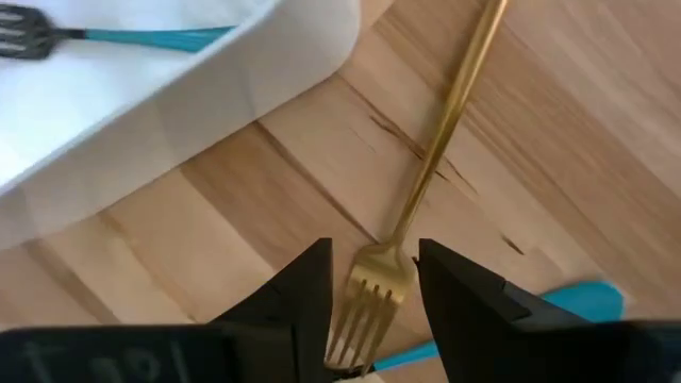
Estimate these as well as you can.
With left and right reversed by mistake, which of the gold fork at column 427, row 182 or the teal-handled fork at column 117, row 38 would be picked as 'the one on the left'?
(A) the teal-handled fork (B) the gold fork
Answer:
(B)
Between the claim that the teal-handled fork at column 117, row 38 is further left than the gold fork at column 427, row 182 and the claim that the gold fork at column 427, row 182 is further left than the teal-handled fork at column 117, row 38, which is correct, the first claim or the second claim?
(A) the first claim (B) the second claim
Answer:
(A)
